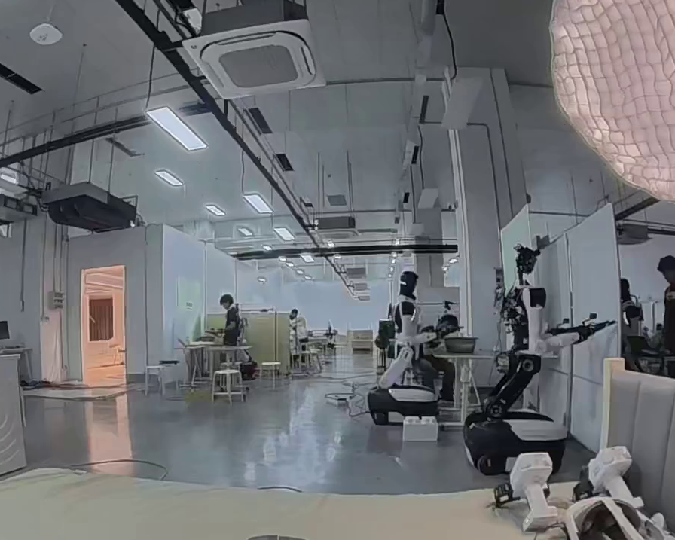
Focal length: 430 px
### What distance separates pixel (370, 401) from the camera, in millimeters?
It's roughly 4244 millimeters from the lens.

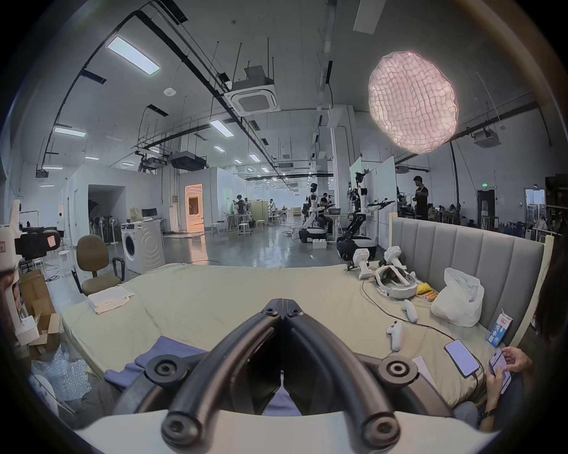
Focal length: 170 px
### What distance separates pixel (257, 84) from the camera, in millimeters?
It's roughly 2444 millimeters from the lens.

